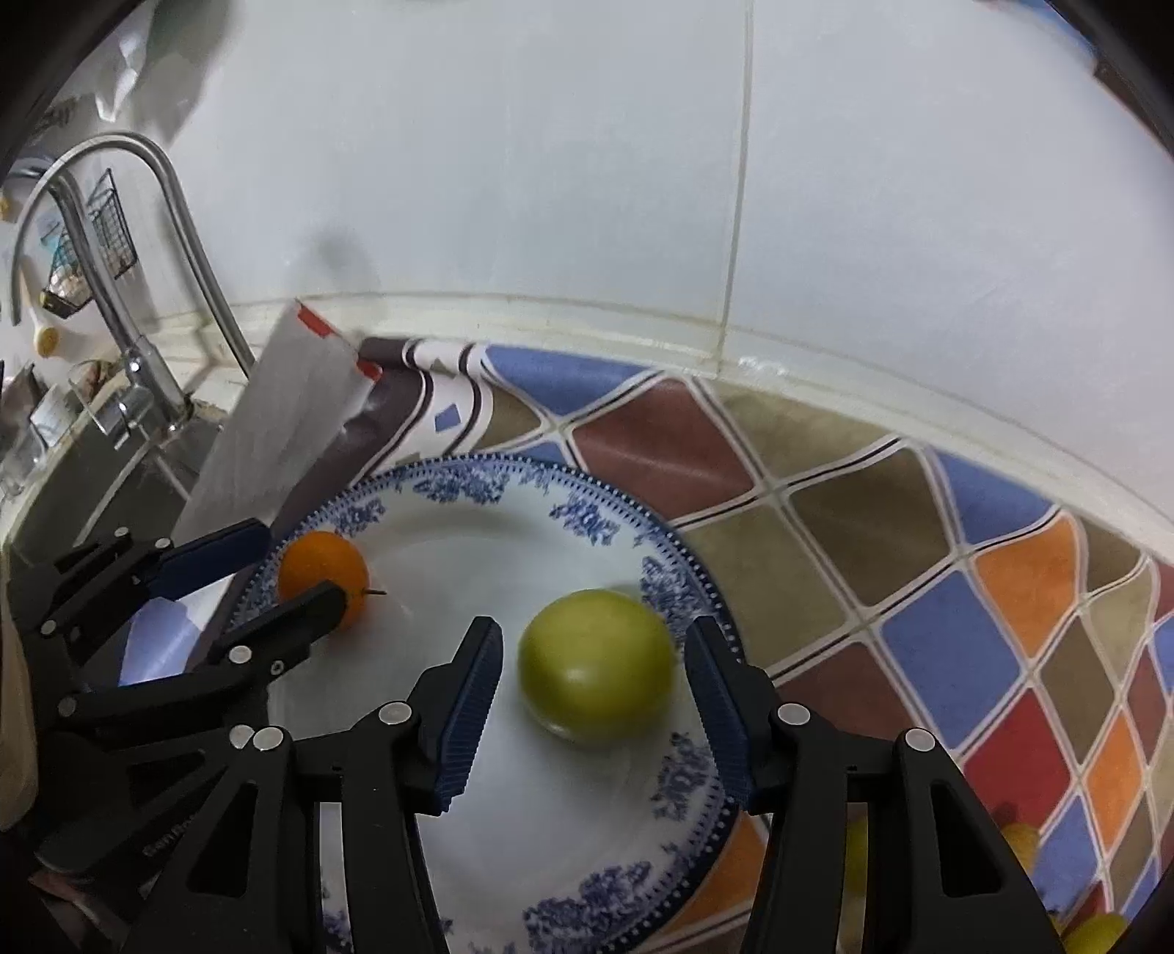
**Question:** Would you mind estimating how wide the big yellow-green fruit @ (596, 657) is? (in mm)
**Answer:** 45mm

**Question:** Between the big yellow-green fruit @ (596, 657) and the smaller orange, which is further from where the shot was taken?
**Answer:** the smaller orange

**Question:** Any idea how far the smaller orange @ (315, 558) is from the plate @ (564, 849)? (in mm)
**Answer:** 132mm

